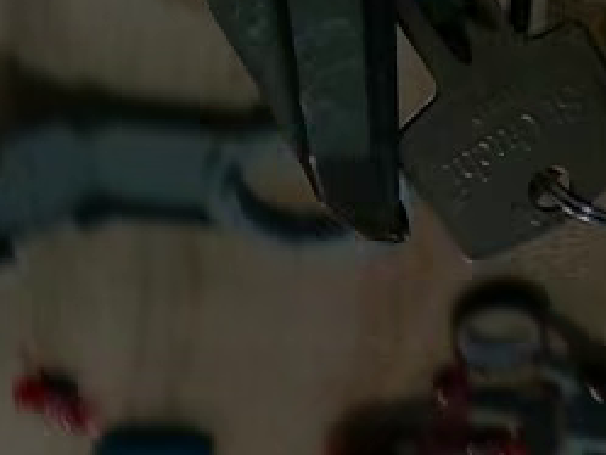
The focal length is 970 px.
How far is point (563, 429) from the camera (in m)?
0.428
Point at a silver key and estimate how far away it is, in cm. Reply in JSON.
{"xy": [522, 110], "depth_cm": 9.6}
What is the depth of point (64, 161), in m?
0.293
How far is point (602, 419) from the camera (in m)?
0.435
